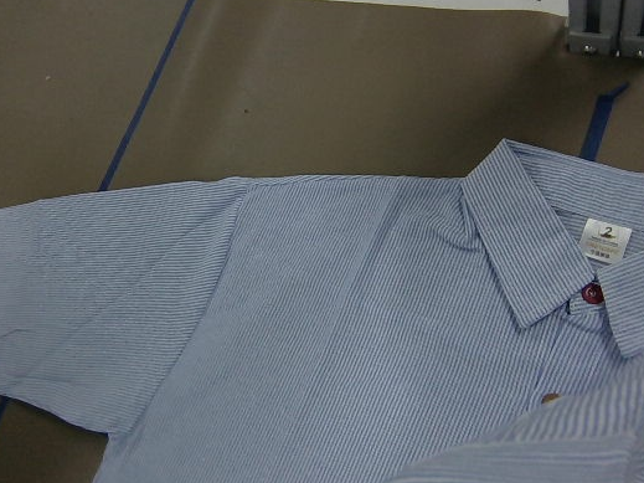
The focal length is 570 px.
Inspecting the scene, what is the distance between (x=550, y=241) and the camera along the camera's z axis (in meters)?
0.364

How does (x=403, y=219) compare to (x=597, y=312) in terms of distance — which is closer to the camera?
(x=597, y=312)

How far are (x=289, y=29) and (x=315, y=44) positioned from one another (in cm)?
3.4

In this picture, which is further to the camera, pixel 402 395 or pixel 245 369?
pixel 245 369

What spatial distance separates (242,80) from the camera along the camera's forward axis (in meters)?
0.511

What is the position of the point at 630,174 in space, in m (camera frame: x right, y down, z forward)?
(0.194, -0.042, 0.358)

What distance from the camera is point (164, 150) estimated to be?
0.523 m

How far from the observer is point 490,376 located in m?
0.354

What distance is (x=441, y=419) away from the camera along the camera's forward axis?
358 mm

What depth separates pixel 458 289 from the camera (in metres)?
0.378

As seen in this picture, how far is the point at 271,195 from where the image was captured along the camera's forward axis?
0.458 metres

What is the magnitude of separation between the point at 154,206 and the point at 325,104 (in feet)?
0.575

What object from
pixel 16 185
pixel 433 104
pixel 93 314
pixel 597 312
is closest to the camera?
pixel 597 312

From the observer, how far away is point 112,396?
46.0 centimetres

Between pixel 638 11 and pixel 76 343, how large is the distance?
48.4 centimetres

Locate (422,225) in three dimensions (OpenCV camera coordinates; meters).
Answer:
(0.070, -0.011, 0.401)

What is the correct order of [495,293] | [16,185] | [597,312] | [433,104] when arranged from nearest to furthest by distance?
[597,312] → [495,293] → [433,104] → [16,185]

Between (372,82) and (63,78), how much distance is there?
14.01 inches

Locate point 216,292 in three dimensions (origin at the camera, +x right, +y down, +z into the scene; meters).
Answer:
(-0.083, 0.040, 0.455)

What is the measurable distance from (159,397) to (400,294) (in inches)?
8.00

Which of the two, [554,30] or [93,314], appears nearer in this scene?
[554,30]

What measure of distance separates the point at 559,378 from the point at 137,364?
313mm

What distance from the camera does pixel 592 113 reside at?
380mm
